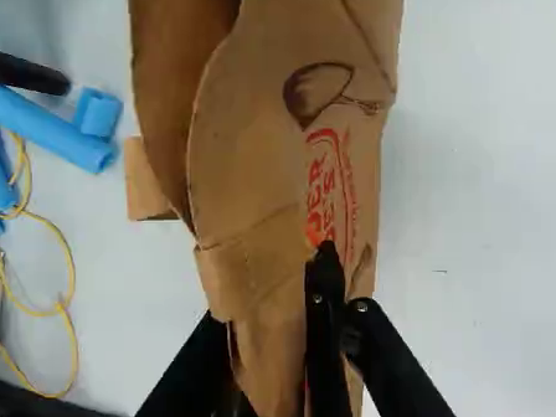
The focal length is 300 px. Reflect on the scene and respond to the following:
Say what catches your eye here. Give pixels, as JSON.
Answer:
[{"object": "brown paper bag", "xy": [263, 142]}]

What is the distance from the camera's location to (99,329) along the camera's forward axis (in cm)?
59.8

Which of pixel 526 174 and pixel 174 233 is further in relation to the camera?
pixel 174 233

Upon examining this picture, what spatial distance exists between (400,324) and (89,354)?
0.583 metres

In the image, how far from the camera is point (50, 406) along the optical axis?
2.101ft

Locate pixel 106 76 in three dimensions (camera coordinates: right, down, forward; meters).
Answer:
(-0.299, -0.231, 0.512)

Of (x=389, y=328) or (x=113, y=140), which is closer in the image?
(x=389, y=328)

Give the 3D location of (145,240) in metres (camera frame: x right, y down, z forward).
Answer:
(-0.229, 0.053, 0.533)

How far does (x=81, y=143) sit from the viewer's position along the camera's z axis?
0.484m

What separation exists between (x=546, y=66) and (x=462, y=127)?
0.370 feet

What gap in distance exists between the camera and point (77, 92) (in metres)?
0.536

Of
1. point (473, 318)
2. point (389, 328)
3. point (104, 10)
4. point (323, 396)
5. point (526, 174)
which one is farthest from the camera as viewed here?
point (104, 10)

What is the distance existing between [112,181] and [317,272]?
1.681 ft

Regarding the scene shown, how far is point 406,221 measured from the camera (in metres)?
0.391

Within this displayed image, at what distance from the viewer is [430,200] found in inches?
14.87

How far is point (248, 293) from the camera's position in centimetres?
9.0

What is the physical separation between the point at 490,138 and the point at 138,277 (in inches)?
23.09

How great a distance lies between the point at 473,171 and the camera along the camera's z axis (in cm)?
35.6
